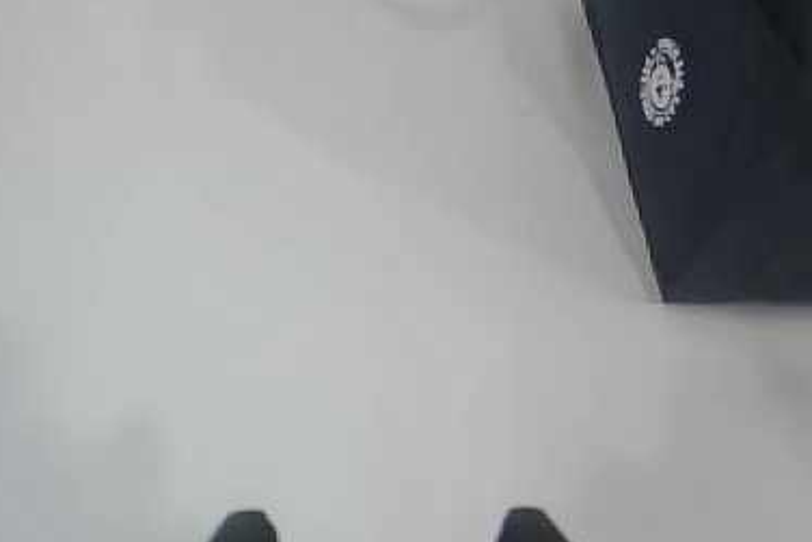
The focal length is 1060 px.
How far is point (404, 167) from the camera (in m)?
0.48
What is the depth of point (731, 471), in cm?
39.0
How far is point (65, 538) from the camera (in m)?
0.37
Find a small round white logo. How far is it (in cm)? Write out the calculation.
Pixel: (664, 70)
Edges: (652, 123), (673, 39)
Span in pixels = √((673 - 652)² + (123 - 39)²) = 87 px
Real span ≈ 3.4 cm
Distance = focal length · real span / span in pixels = 1060 · 3.4 / 87 = 41.4 cm
